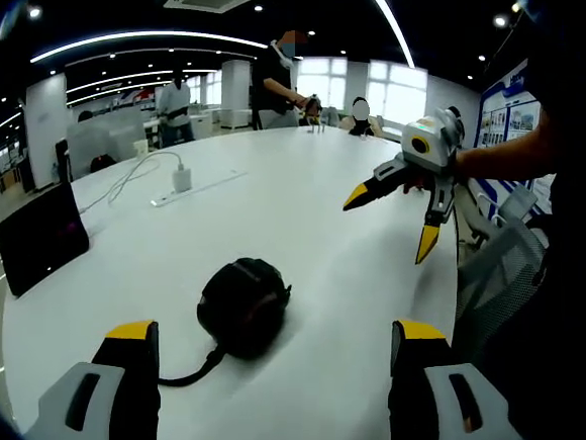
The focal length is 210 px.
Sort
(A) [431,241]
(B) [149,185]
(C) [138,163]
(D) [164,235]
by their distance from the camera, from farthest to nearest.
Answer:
(C) [138,163] > (B) [149,185] > (D) [164,235] > (A) [431,241]

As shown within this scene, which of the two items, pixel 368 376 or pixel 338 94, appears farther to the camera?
pixel 338 94

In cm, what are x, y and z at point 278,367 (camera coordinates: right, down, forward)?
(-1.3, 15.0, 17.9)

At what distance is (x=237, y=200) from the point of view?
0.47m

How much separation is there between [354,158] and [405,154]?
68.9 cm

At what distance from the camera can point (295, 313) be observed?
23.9 centimetres

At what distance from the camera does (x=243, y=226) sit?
1.256 ft

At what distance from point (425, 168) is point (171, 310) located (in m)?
0.39

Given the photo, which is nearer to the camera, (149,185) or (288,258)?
(288,258)

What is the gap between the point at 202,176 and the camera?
0.58 m

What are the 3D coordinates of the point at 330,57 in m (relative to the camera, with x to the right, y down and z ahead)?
(1.206, -4.886, 4.977)

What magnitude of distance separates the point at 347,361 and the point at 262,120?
159.9 cm

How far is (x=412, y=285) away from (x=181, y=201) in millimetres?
494

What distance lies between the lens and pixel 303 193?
1.728 feet

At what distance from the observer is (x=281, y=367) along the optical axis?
0.18 m

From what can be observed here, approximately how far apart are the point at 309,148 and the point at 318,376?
0.97 m

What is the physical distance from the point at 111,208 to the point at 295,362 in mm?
533

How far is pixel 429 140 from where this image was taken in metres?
0.21

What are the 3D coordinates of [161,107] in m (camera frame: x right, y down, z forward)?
(-1.784, -1.567, 2.226)

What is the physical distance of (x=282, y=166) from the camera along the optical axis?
27.70 inches

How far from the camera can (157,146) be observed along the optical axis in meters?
2.77

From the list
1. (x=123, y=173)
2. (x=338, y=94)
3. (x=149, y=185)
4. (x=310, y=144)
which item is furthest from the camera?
(x=338, y=94)

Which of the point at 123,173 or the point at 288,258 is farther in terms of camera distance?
the point at 123,173
